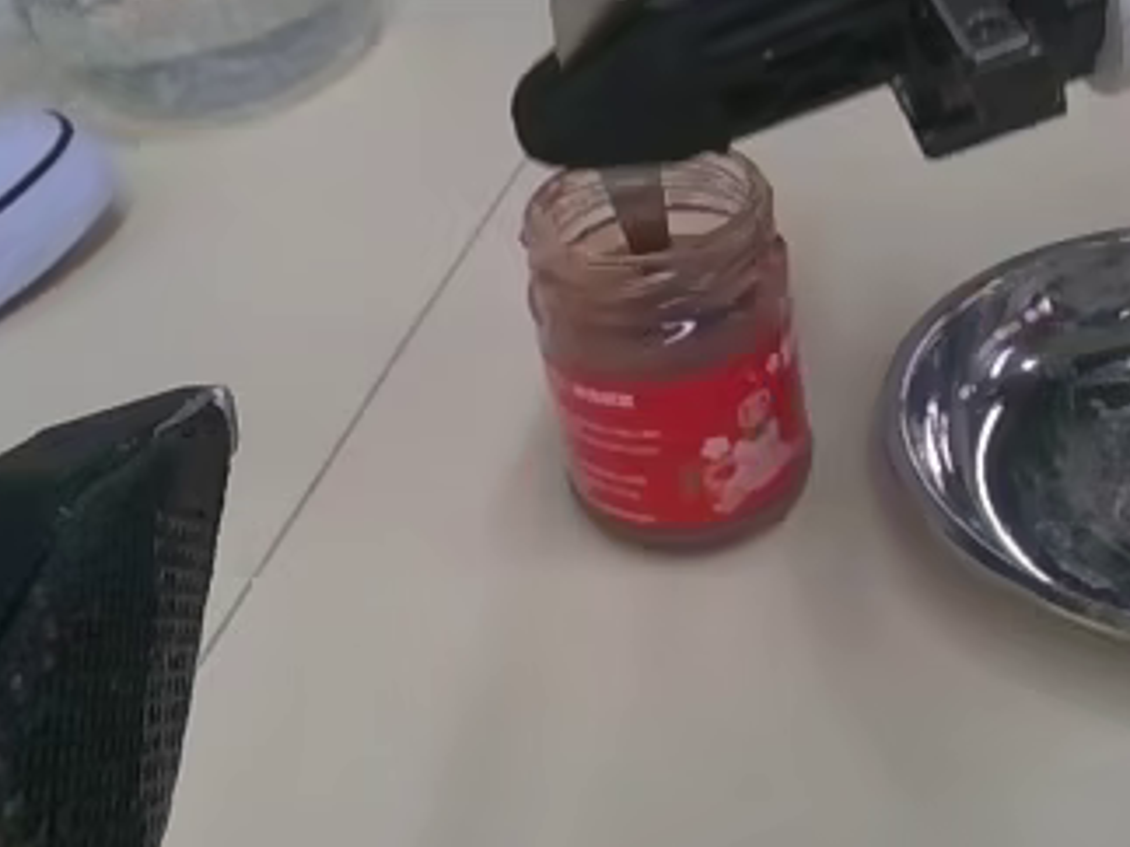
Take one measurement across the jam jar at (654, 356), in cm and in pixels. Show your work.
Physical size ≈ 5.2 cm
Endpoints: (547, 371), (793, 338)
Apparent size = √((793 - 547)² + (371 - 338)²) = 248 px
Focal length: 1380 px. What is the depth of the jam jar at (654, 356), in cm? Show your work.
Distance = focal length × physical size / apparent size = 1380 × 5.2 / 248 = 28.9 cm
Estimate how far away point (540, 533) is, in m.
0.324
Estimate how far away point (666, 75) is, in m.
0.243
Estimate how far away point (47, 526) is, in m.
0.072
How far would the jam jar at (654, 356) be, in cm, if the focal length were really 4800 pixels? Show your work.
Distance = focal length × physical size / apparent size = 4800 × 5.2 / 248 = 100.6 cm
